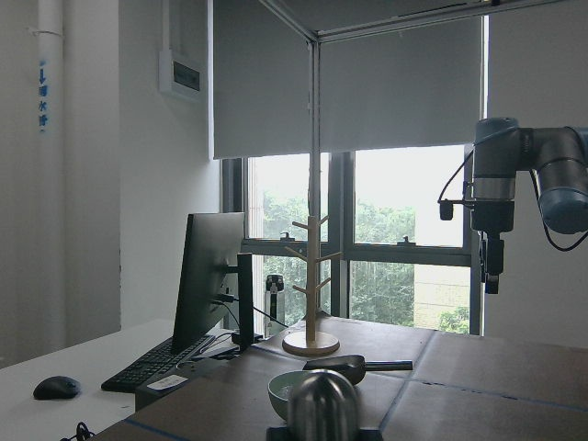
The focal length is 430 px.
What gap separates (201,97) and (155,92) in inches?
17.83

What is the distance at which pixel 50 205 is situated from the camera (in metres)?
2.320

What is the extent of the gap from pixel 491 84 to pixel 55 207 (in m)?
2.416

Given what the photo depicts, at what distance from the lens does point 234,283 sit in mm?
1317

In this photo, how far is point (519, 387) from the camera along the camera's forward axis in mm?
866

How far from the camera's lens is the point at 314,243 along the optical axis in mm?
1156

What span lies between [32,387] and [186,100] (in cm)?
210.2

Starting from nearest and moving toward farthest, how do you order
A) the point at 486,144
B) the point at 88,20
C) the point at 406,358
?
1. the point at 486,144
2. the point at 406,358
3. the point at 88,20

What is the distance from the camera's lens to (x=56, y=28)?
2.318 meters

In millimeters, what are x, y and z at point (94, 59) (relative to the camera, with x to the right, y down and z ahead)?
(-1075, -879, 2289)

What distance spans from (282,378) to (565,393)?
0.561 m

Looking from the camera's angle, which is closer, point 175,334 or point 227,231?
point 175,334

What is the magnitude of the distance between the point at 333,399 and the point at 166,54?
278.0cm

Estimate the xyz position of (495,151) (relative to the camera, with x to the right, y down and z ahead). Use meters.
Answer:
(0.373, -0.134, 0.793)

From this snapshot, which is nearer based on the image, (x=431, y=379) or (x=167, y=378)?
(x=431, y=379)

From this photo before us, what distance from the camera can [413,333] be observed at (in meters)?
1.236

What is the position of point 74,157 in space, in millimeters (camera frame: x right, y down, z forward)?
(-1212, -361, 2357)

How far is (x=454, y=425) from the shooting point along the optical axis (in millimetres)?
715

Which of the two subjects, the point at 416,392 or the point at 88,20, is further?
the point at 88,20

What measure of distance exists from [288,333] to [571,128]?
0.849m

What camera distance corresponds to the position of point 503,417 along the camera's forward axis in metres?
0.740

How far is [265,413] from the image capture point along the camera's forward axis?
2.467ft

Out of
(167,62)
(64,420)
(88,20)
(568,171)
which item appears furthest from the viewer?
(167,62)
